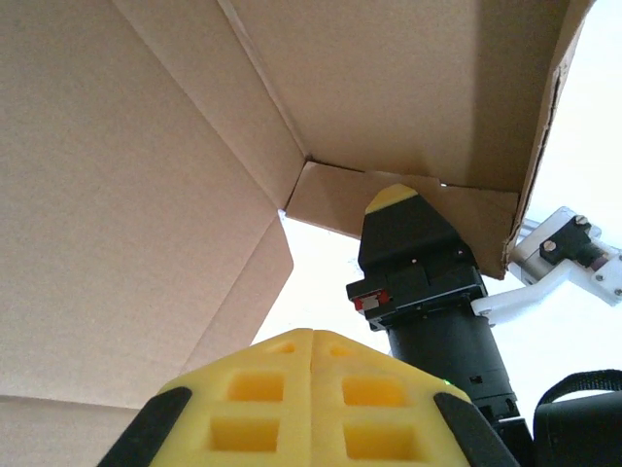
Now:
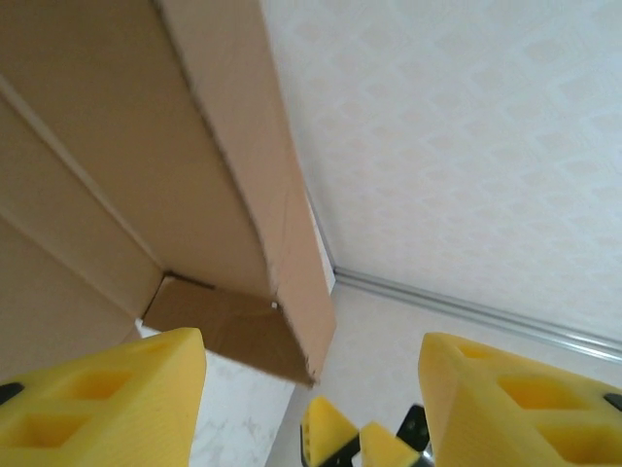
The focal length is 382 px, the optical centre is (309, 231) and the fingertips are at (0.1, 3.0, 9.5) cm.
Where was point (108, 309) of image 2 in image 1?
[253, 190]
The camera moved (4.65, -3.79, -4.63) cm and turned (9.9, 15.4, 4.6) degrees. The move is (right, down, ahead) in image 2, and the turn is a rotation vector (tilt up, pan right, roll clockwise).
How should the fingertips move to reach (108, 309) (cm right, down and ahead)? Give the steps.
Match in image 1: (253, 190)
Lens distortion: small
With the camera's turn undone = (253, 190) rotated by (-9.9, -15.4, -4.6) degrees = (140, 265)
Disparity in y = 265 − 309 = -44 px
Pixels from centre = 265 − 231 = 34 px
Depth = (focal length × move down − pixels from centre × move ahead) / disparity = (382 × (-3.79) − 34 × (-4.63)) / (-44) = (-1447.78 − (-157.42)) / (-44) = -1290.36 / (-44) = 29.3 cm
Right of the camera ≈ -15.6 cm
Down from the camera ≈ 6.0 cm
From the fingertips = (right, down, depth) − fingertips = (-15.6, 6.0, 29.3) − (0.1, 3.0, 9.5) = (-15.7, 3.0, 19.8) cm
Would the fingertips close on that exact spot? no
